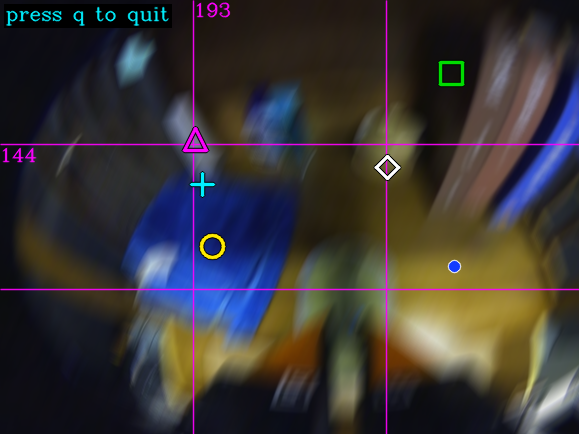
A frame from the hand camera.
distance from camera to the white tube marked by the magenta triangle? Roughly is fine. ~12 inches
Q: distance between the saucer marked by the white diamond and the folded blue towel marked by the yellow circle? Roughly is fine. ~9 inches
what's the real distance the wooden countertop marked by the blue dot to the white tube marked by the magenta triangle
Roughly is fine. ~15 inches
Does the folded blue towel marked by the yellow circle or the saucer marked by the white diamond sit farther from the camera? the saucer
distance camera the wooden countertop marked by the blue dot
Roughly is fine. ~7 inches
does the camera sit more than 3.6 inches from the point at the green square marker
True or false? true
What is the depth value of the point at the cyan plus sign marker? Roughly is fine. ~10 inches
